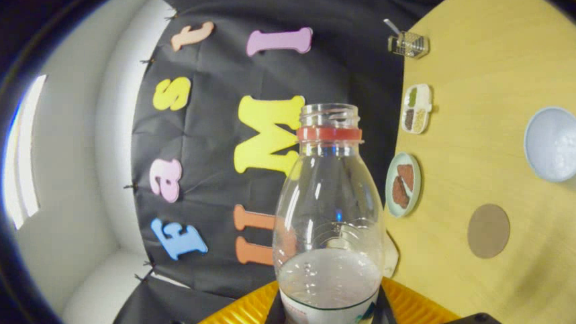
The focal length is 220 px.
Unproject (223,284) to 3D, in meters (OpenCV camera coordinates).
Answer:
(-0.352, 0.671, 0.869)

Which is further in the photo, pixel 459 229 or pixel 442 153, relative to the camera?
pixel 442 153

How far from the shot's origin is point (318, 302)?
8.4cm

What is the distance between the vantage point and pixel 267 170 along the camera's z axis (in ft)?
2.776

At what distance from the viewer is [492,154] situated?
0.770 ft

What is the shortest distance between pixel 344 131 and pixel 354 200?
36 millimetres

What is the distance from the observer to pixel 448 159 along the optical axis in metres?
0.363

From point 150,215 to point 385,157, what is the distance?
118.3cm

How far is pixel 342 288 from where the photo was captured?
0.273 feet

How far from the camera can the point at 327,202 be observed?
0.091 metres

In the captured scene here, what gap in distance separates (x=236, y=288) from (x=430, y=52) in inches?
52.26

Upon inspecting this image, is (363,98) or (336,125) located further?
(363,98)

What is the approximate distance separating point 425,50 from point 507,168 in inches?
18.75

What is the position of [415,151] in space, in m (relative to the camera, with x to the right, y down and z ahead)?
(0.338, -0.042, 0.511)

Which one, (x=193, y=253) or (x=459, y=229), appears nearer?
(x=459, y=229)

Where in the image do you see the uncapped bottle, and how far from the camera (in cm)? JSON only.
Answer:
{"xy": [328, 231], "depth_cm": 8.8}

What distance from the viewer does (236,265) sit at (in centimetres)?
87.6

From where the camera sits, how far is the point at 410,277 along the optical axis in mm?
401
